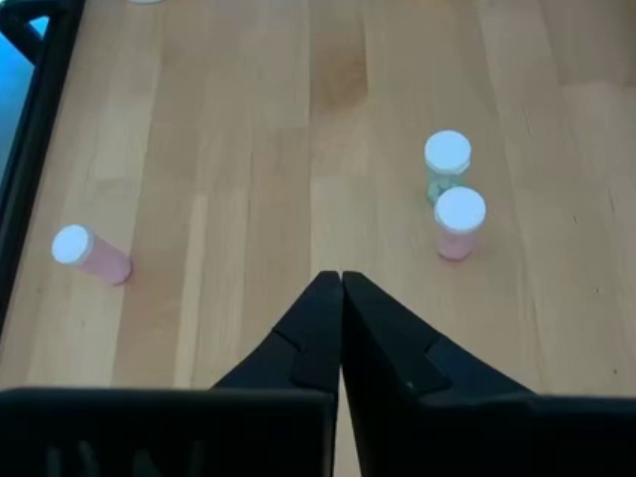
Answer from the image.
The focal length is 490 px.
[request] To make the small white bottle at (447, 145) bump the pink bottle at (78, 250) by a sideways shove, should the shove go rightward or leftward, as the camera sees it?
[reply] leftward
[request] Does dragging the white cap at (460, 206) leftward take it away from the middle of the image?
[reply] no
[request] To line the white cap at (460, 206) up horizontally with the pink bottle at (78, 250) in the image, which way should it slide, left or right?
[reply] left
